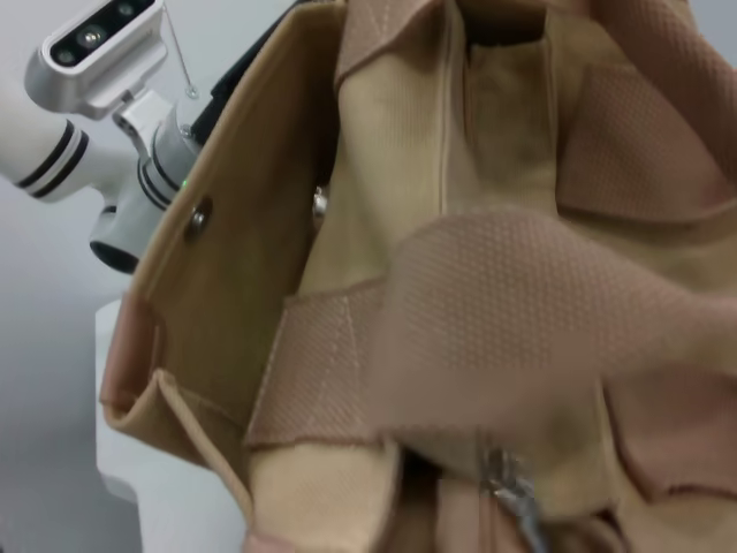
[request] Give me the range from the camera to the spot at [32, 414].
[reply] approximately 0.836 m
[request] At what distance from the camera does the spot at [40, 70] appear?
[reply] approximately 0.340 m
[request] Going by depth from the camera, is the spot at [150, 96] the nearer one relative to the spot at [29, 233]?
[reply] yes
